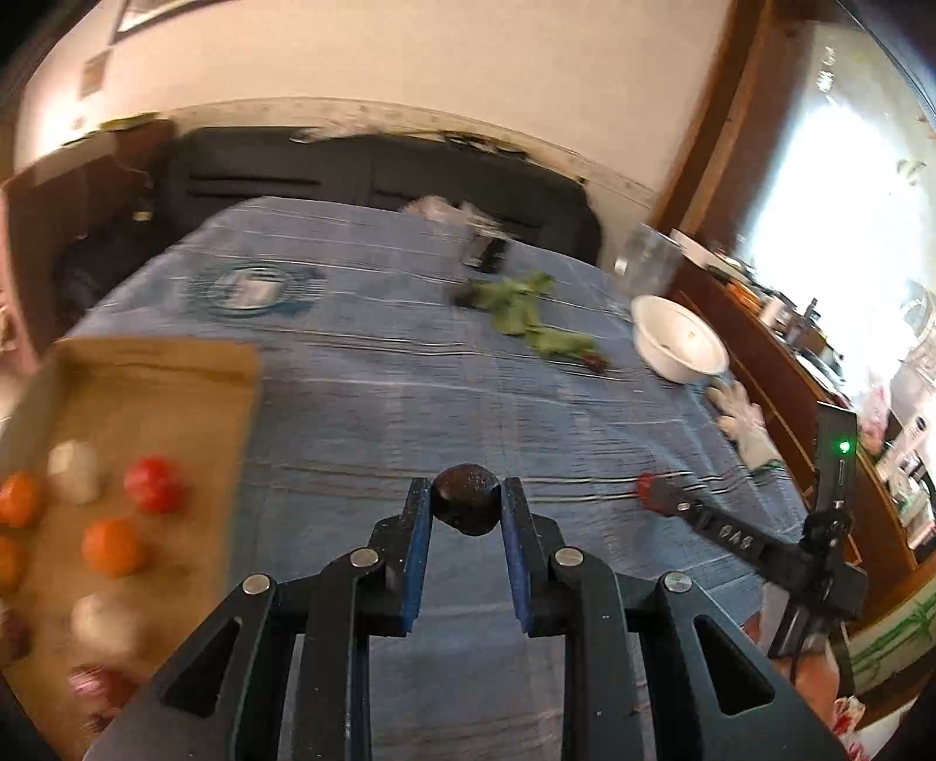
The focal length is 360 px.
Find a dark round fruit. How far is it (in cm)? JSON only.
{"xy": [466, 492], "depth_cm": 11.5}
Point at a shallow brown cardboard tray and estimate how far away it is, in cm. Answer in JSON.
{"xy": [190, 387], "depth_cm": 20.3}
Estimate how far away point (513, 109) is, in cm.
110.8
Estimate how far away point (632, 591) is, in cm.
6.9
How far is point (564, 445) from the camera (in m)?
0.276
